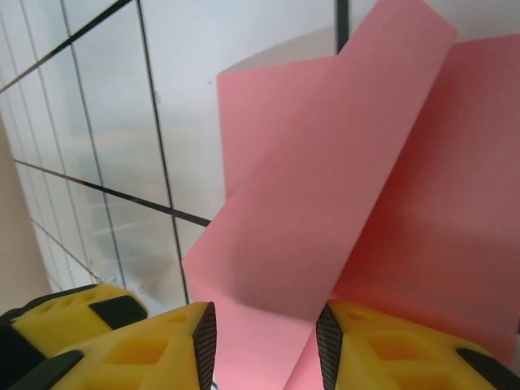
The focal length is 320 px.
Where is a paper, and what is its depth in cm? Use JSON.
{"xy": [268, 259], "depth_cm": 8.8}
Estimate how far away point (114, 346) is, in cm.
6.7
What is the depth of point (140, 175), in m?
0.18
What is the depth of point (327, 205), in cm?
7.6
